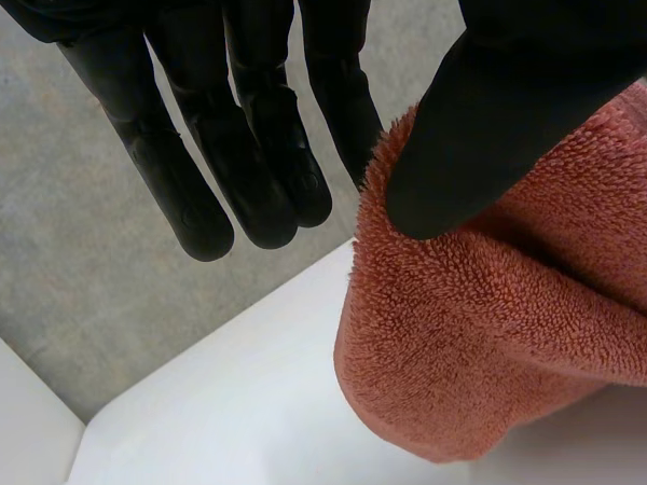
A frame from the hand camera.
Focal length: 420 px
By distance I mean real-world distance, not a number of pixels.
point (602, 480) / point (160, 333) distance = 64.7 cm
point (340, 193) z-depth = 78.3 cm
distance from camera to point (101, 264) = 66.8 cm
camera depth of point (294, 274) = 77.8 cm
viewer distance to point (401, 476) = 30.2 cm
